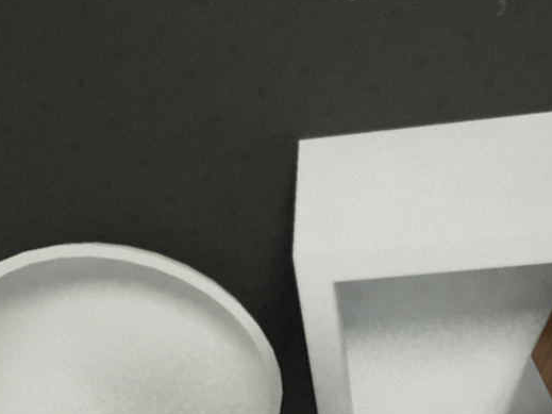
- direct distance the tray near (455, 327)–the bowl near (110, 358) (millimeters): 100
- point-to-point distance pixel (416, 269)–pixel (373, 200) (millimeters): 17
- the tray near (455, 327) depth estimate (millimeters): 148
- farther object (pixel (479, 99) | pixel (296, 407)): pixel (296, 407)
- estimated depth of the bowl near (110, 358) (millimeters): 160
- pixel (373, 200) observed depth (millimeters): 97
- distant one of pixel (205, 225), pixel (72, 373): pixel (72, 373)
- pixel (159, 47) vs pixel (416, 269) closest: pixel (416, 269)
